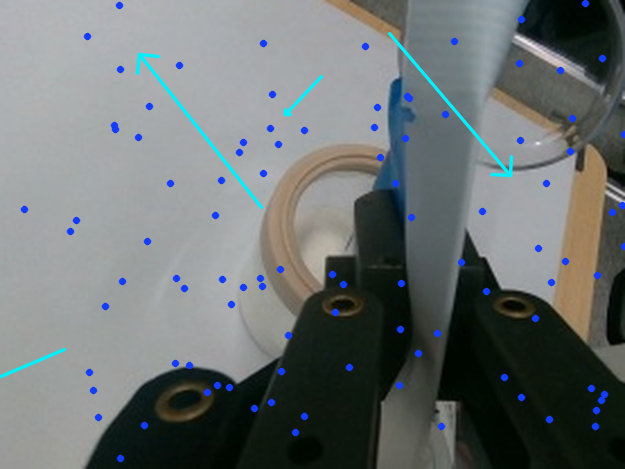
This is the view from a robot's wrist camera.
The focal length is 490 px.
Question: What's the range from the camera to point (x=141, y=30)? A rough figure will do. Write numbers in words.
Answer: three hundred seventeen millimetres

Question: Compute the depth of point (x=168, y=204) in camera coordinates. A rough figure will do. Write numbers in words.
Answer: two hundred seventy-five millimetres

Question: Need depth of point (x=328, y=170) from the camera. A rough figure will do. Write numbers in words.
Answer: one hundred ninety-nine millimetres

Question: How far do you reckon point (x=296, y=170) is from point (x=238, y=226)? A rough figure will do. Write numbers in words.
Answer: ninety-four millimetres

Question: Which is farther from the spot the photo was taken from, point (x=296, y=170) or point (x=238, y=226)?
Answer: point (x=238, y=226)

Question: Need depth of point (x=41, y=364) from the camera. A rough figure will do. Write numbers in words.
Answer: two hundred thirty millimetres

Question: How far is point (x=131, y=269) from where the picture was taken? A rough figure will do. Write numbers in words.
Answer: two hundred fifty-six millimetres

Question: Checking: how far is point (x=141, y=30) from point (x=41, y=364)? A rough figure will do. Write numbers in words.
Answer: two hundred five millimetres

